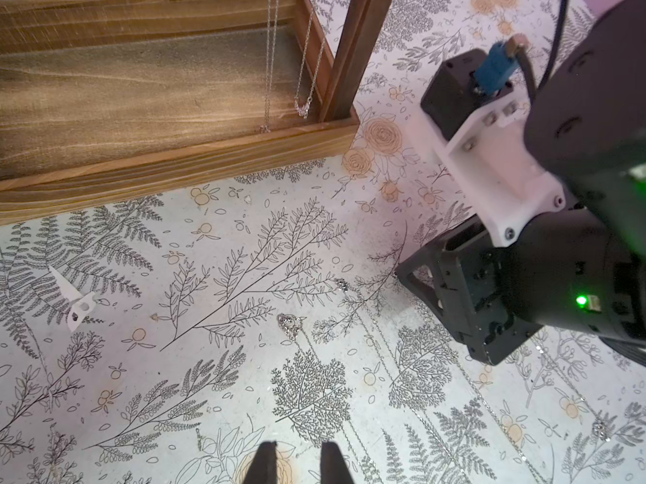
Between pixel (251, 254) and pixel (304, 261), what's the distance?
1: 0.083 metres
2: 0.041 metres
2: 0.041 metres
In three-dimensional space, how far apart are pixel (535, 375) and pixel (242, 385)?
1: 0.121 metres
2: 0.233 metres
3: 0.063 metres
2: 0.233 metres
Taking depth into account, what's the distance between pixel (238, 345) and pixel (286, 285)?
1: 0.025 metres
2: 0.054 metres
3: 0.012 metres
4: 0.115 metres
2: 0.054 metres
What's the camera's distance to pixel (304, 261)?
1: 0.522 metres
2: 1.069 metres
3: 0.124 metres
4: 0.255 metres
4: 0.255 metres
Give me the range from the camera to pixel (242, 385).
1: 0.099 metres
2: 0.217 metres
2: 0.217 metres
Report the depth value at pixel (238, 345).
1: 0.351 metres
2: 0.226 metres
3: 0.145 metres
4: 0.094 metres
2: 0.226 metres
